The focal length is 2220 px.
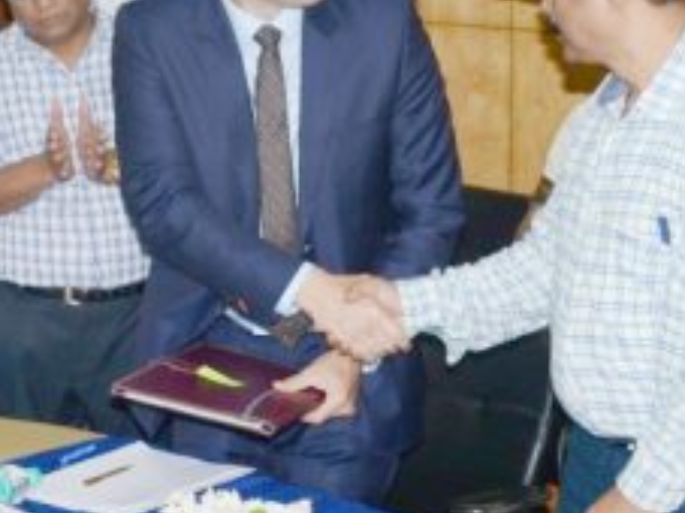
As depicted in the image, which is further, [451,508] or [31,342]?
[31,342]

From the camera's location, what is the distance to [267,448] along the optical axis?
12.7 ft

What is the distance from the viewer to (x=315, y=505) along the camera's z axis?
3.43 metres

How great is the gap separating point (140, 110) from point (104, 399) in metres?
1.06

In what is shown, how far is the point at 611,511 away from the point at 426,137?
1.03 meters

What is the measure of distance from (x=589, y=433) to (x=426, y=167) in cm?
71

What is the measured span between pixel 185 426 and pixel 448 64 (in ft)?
7.57

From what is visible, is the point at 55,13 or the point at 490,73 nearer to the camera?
the point at 55,13

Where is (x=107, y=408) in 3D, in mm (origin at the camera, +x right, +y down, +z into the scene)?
(-504, 327, 4730)

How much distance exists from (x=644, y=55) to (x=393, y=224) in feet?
2.96

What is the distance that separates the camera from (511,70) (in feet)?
19.5

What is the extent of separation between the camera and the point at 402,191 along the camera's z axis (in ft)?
12.9

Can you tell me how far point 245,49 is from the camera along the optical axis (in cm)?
381

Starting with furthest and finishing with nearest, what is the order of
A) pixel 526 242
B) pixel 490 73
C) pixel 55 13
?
pixel 490 73, pixel 55 13, pixel 526 242

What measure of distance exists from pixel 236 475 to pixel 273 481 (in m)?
0.06

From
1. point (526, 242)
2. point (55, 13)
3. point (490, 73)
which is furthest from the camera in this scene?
point (490, 73)

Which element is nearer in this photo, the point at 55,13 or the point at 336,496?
the point at 336,496

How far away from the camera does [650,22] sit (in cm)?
312

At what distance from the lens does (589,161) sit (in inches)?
128

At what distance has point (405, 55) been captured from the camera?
386 centimetres

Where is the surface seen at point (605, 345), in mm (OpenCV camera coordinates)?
(371, 127, 3192)

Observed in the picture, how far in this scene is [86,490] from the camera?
3.48 metres

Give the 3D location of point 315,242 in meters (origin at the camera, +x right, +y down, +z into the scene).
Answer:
(-0.05, -0.02, 3.82)
